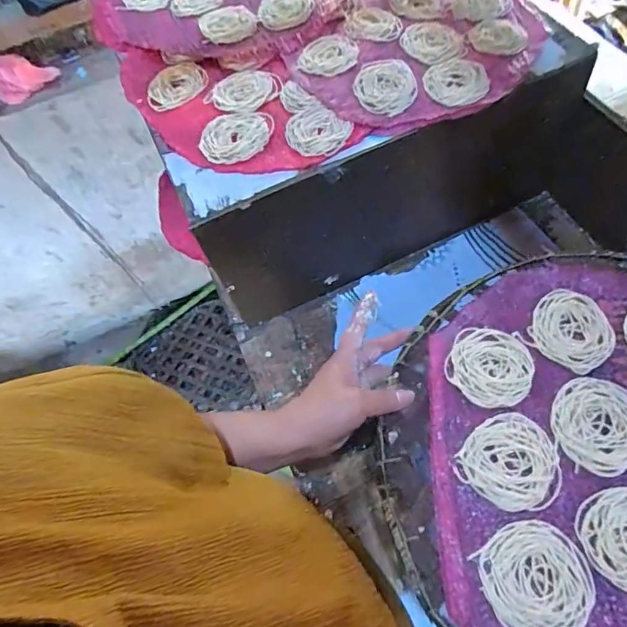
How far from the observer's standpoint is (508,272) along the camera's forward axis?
1.512 feet

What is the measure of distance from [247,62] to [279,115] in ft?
0.359

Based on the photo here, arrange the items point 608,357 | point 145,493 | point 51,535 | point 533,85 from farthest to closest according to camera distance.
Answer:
point 533,85, point 608,357, point 145,493, point 51,535

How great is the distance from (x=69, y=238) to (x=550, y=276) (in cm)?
124.2

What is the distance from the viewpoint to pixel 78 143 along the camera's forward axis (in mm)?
1111

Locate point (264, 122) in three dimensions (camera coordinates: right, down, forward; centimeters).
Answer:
(-5.2, -22.0, 55.9)

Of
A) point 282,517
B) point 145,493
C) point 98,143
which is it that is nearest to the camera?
point 145,493

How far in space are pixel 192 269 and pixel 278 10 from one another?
3.358 ft

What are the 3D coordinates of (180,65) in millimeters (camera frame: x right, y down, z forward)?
(-164, -318, 634)

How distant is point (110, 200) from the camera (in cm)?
127.8

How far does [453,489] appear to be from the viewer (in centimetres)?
37.4

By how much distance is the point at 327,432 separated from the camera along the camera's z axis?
1.247ft

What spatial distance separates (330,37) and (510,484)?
555 mm

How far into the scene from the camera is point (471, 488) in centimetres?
37.3

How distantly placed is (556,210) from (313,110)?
1.402ft

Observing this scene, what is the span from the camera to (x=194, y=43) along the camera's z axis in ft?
2.110

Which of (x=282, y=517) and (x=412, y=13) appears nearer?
(x=282, y=517)

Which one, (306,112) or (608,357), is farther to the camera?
(306,112)

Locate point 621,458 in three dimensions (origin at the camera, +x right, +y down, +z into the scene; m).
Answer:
(0.248, 0.115, 0.367)

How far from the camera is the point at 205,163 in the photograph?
558mm

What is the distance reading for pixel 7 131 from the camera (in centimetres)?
104.2

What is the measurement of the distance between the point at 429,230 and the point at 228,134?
12.15 inches

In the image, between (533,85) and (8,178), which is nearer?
(533,85)
